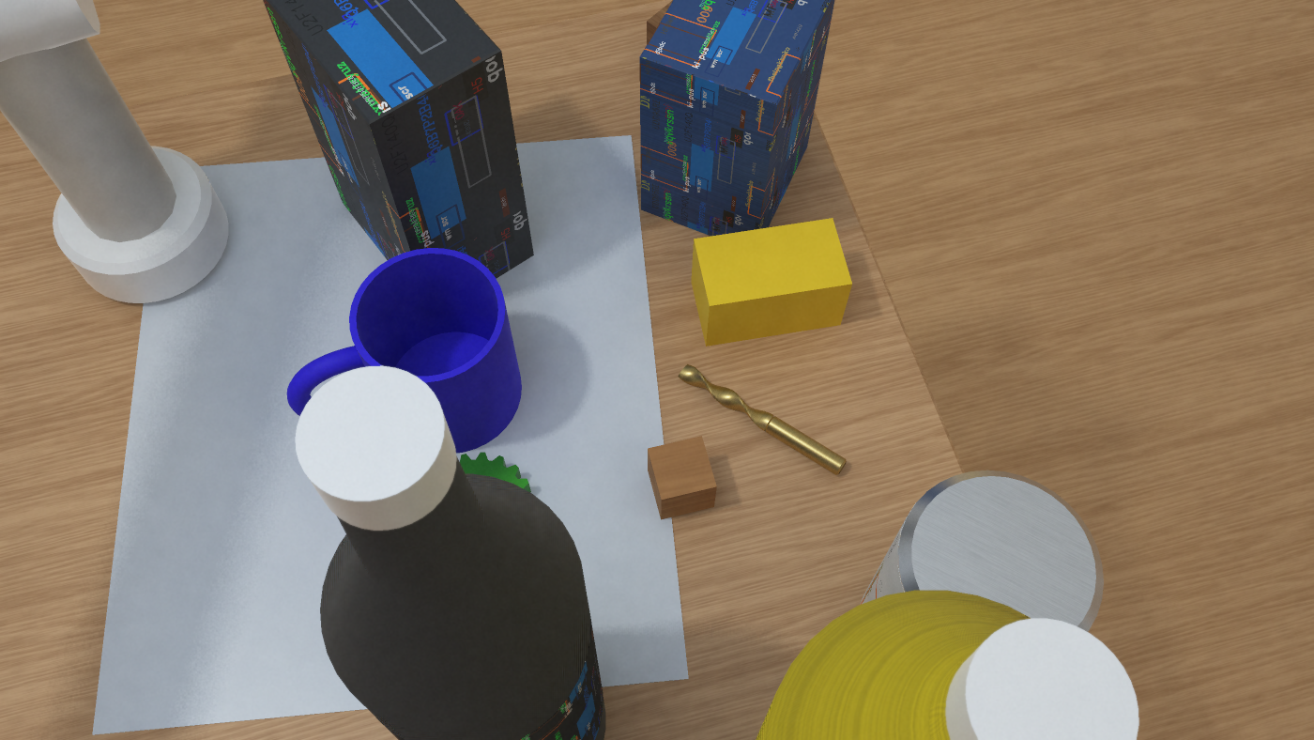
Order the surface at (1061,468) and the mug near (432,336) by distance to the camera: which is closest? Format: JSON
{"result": "mug near (432,336)"}
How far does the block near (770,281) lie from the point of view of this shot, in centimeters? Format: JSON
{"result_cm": 56.5}
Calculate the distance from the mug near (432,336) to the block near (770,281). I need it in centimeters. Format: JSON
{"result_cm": 16.8}
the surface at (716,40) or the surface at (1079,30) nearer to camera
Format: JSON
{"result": "surface at (716,40)"}
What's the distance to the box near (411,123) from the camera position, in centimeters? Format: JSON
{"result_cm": 47.9}
